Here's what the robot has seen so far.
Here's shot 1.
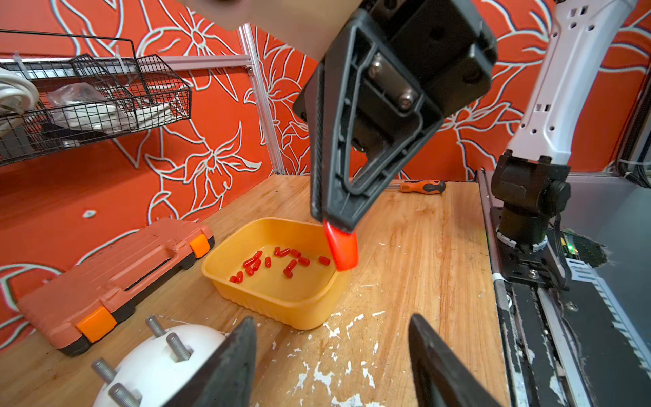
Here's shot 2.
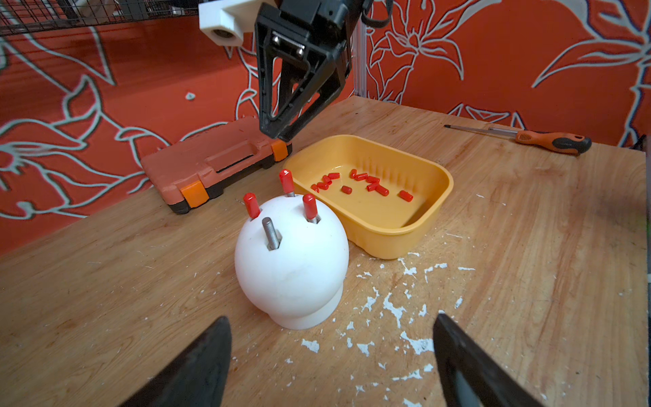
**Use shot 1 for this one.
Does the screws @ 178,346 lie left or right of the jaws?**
Left

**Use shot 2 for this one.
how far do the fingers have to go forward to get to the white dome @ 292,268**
8.0cm

